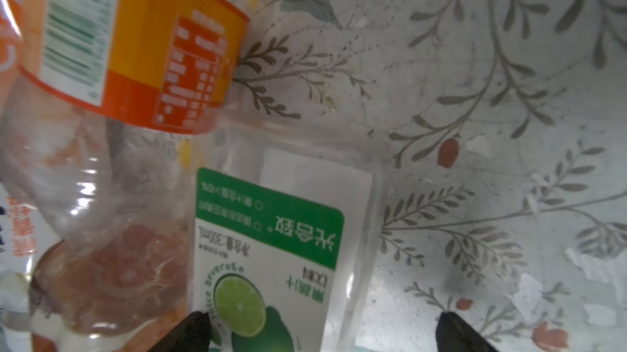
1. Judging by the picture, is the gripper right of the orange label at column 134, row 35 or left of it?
right
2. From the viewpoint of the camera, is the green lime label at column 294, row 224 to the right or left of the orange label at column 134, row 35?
right
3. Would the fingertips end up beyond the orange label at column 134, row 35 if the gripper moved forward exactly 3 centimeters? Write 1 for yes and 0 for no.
1
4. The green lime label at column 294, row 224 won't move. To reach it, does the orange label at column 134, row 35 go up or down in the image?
down
